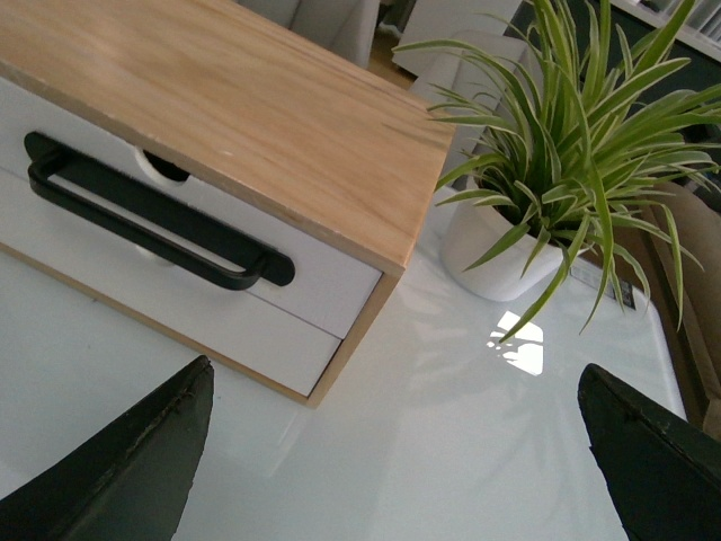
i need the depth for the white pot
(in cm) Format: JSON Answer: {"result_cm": 58.3}
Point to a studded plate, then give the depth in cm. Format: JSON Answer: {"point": null, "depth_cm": null}
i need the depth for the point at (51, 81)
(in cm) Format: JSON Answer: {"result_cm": 27.3}
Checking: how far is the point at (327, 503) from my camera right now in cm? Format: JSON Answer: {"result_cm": 37.8}
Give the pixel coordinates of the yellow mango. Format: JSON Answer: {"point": null}
